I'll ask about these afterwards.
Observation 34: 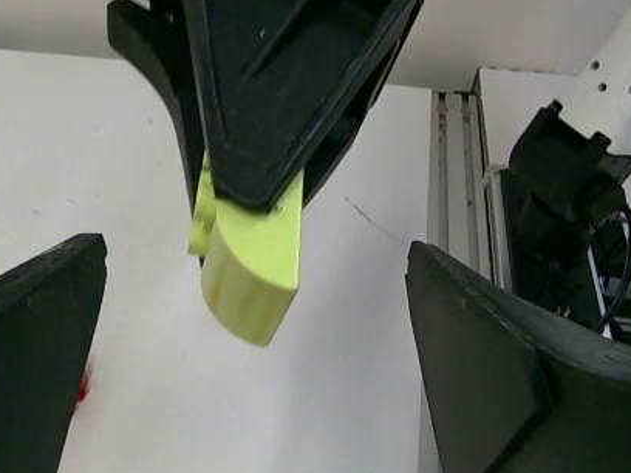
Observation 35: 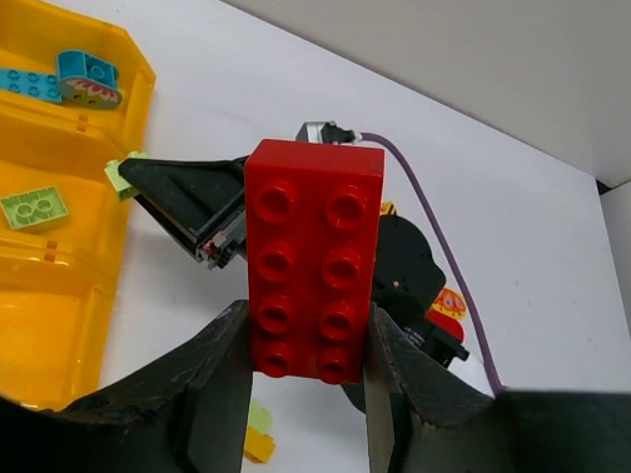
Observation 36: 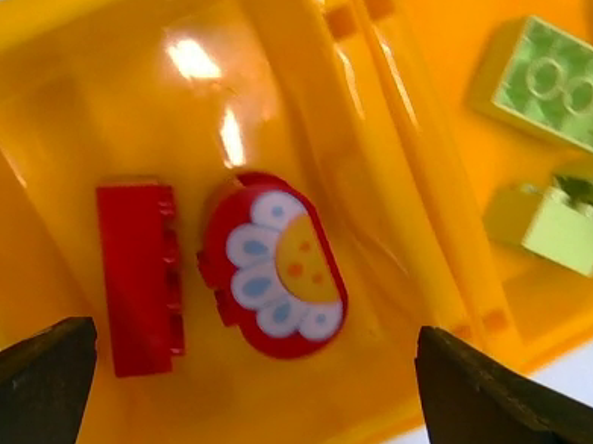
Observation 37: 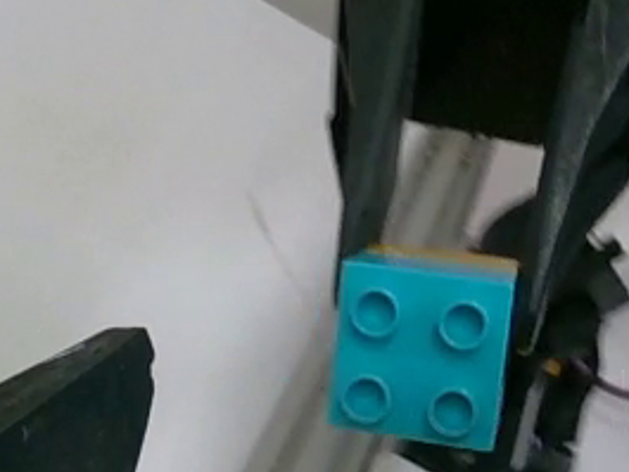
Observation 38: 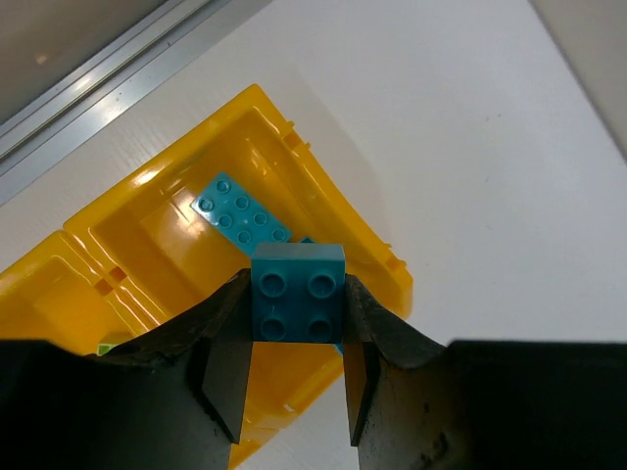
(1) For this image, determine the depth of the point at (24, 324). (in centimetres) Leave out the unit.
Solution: 23.8
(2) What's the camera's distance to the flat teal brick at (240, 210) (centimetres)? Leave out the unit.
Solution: 25.4
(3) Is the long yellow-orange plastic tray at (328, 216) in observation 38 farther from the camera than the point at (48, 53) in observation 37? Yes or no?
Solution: no
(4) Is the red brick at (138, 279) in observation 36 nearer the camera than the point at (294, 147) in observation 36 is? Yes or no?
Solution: yes
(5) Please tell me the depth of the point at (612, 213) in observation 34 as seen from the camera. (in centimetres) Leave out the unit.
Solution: 50.1
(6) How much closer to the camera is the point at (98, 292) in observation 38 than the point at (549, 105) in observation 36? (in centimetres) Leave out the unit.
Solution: 2.9
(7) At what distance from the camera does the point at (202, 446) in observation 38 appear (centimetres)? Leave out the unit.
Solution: 7.8
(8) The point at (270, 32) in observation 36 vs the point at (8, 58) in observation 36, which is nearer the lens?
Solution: point at (8, 58) in observation 36
